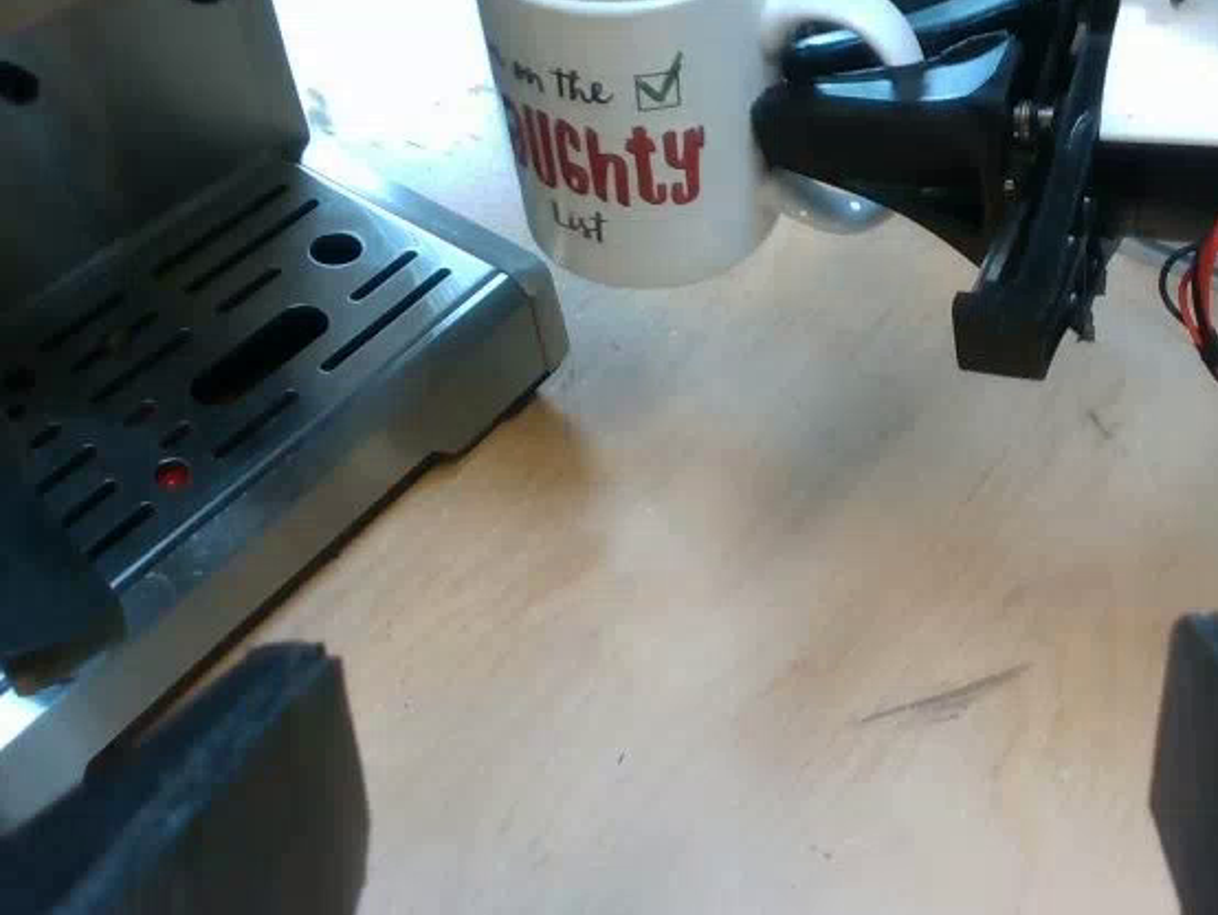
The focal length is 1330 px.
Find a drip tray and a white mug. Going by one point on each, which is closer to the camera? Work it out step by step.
Drip tray: pixel (223, 390), depth: about 45.0 cm
White mug: pixel (682, 23), depth: about 31.2 cm
Comparison: 31.2 < 45.0
Answer: white mug
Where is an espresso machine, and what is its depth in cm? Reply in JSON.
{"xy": [247, 339], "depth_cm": 45.9}
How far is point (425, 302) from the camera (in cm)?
48.1
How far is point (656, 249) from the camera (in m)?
0.37
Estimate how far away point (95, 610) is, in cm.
22.5
